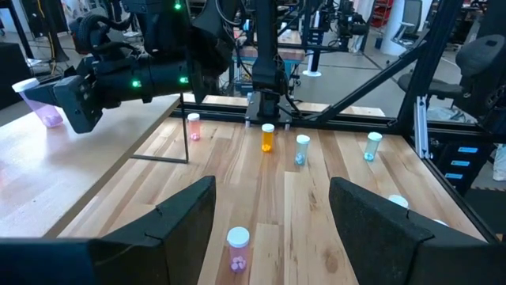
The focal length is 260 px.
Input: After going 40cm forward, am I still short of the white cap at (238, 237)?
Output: no
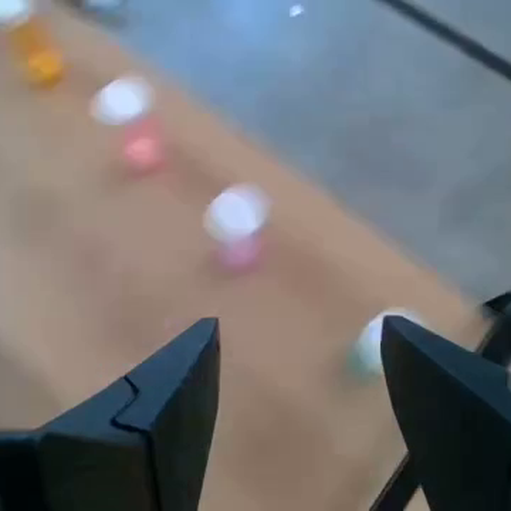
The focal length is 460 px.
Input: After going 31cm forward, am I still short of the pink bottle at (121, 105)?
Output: no
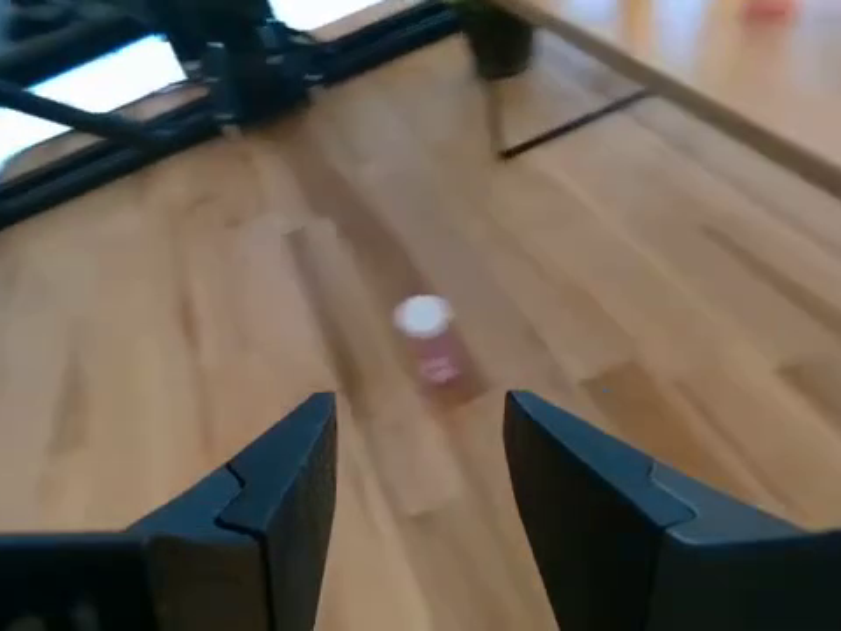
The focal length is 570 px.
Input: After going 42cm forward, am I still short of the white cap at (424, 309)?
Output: no
